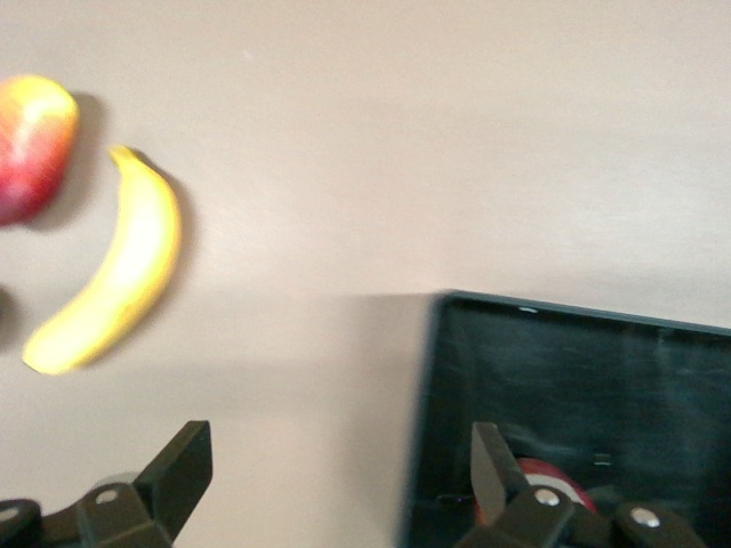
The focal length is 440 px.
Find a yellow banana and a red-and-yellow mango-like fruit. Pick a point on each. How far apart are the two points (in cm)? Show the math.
Yellow banana: pixel (114, 280), depth ≈ 32.4 cm
Red-and-yellow mango-like fruit: pixel (29, 143), depth ≈ 31.5 cm
Gap in the image plane ≈ 11.3 cm
Depth gap = 32.4 - 31.5 = 0.9 cm
Straight-line distance = √(gap in the image plane² + depth gap²) = √(11.3² + 0.9²) = 11.3 cm
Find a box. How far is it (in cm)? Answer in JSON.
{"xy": [571, 324], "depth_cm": 33.7}
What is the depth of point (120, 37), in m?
0.352
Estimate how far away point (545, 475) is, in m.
0.309
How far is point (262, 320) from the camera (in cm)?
35.7
